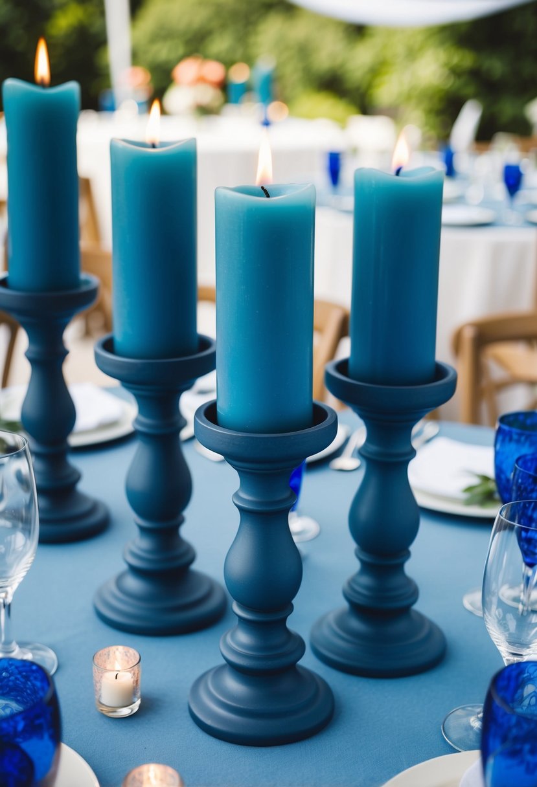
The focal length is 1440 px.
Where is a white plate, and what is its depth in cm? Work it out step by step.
Pixel: (453, 506)
Edge pixels: (414, 496), (495, 514)
Apparent size = sqrt((495 - 414)**2 + (514 - 496)**2) = 83 px
Actual size ~ 7.1 cm
Depth = focal length * actual size / apparent size = 1440 * 7.1 / 83 = 123.2 cm
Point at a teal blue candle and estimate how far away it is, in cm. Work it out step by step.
Pixel: (265, 308)
Edge pixels: (265, 433), (267, 188)
Apparent size = sqrt((267 - 265)**2 + (433 - 188)**2) = 245 px
Actual size ~ 15.3 cm
Depth = focal length * actual size / apparent size = 1440 * 15.3 / 245 = 89.9 cm
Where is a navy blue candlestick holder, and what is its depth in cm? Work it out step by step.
Pixel: (262, 596)
Edge pixels: (260, 744), (265, 435)
Apparent size = sqrt((265 - 260)**2 + (744 - 435)**2) = 309 px
Actual size ~ 20.1 cm
Depth = focal length * actual size / apparent size = 1440 * 20.1 / 309 = 93.7 cm
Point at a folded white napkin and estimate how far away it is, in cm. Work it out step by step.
Pixel: (449, 466)
Edge pixels: (409, 476), (493, 458)
Apparent size = sqrt((493 - 409)**2 + (476 - 458)**2) = 86 px
Actual size ~ 7.8 cm
Depth = focal length * actual size / apparent size = 1440 * 7.8 / 86 = 130.6 cm
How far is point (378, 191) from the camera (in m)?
0.967
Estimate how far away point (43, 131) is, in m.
1.133
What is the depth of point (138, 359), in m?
1.013
